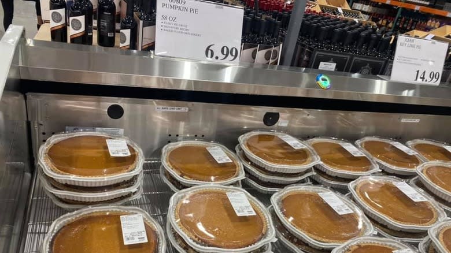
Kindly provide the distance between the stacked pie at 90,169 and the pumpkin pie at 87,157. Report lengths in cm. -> about 6.6 cm
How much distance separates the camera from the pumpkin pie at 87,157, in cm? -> about 146.6 cm
